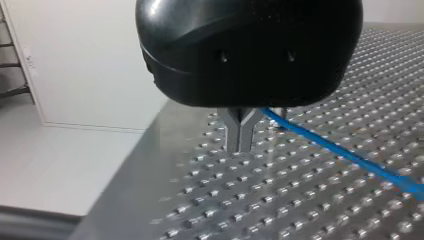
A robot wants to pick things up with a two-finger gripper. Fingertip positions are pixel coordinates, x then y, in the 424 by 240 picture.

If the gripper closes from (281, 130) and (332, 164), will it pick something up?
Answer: Yes

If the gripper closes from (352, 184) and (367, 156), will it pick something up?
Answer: Yes

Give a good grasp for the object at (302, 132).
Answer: [[329, 178], [353, 144]]

